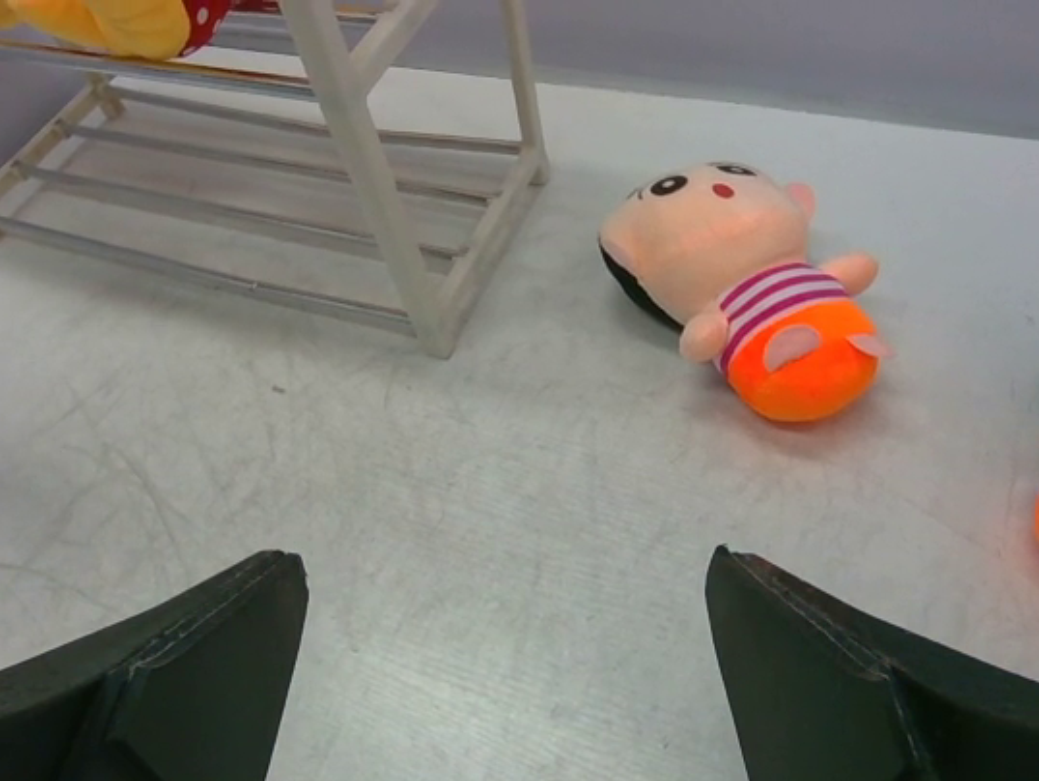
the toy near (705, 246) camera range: 40.7 centimeters
